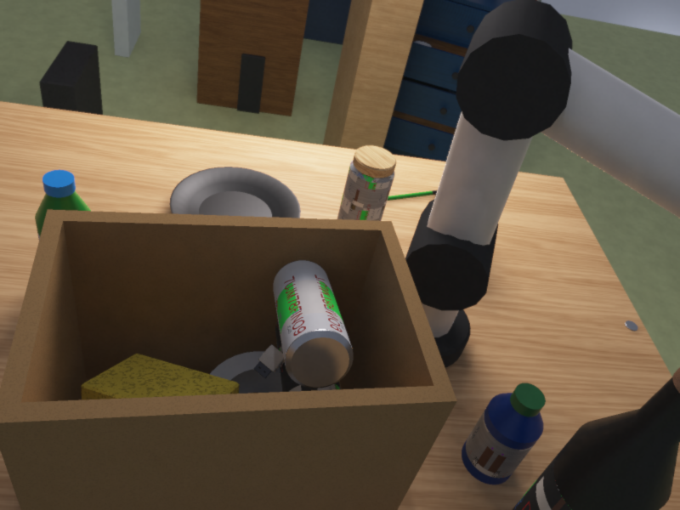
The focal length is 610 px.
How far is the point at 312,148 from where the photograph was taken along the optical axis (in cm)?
105.3

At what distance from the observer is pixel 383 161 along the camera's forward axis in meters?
0.799

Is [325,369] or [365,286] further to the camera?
[365,286]

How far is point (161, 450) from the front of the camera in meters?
0.412

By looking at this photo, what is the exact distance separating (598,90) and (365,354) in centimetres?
31.7

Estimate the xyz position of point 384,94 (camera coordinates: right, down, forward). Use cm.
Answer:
(14.9, -53.5, 202.7)

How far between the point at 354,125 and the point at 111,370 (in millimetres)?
1674

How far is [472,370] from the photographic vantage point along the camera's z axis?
0.750m

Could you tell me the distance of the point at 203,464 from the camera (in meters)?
0.434

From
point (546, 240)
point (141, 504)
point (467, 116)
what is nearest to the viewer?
point (141, 504)

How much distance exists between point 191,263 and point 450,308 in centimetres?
28.6

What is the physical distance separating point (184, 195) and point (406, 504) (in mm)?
515

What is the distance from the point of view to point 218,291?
0.581 meters

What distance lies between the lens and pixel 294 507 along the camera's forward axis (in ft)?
1.668

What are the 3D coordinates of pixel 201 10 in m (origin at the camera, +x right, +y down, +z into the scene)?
(-0.580, -1.027, 2.551)

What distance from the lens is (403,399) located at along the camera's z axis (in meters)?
0.428

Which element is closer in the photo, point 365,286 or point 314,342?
point 314,342
